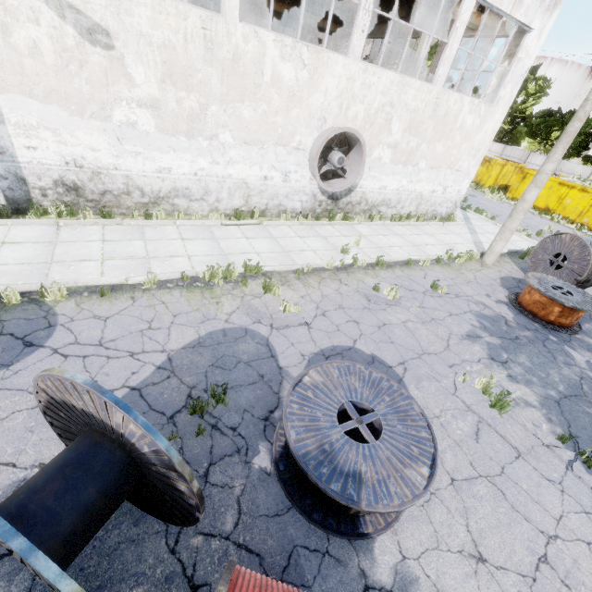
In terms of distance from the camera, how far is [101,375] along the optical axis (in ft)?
15.5

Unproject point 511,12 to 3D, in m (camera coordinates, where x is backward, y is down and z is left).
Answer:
(-10.98, -10.51, -8.01)

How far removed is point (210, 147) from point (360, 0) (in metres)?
6.23

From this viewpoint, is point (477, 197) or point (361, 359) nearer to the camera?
point (361, 359)

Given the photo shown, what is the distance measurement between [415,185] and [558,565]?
13.6 metres

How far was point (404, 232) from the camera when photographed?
527 inches

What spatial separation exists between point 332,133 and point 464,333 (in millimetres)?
7578

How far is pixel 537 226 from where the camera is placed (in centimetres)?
1991

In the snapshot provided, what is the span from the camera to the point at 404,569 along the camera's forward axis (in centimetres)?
348

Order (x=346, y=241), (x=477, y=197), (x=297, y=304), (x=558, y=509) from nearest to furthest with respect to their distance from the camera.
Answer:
(x=558, y=509)
(x=297, y=304)
(x=346, y=241)
(x=477, y=197)

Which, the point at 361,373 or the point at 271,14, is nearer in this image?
the point at 361,373

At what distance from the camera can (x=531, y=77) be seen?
3212cm

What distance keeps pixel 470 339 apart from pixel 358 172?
7327 millimetres

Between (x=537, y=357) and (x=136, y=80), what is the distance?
490 inches

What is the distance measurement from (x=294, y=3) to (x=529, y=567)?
105ft

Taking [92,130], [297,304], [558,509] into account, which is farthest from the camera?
[92,130]

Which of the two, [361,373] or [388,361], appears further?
[388,361]

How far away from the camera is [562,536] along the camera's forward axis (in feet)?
13.6

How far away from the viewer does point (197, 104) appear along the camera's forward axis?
27.8ft

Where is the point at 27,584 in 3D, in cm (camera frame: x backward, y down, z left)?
(-282, 275, 256)

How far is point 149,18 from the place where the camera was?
7.05 m

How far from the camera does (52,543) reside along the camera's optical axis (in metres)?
2.15

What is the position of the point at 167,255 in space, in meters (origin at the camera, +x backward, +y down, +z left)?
(-7.96, -1.08, 3.44)
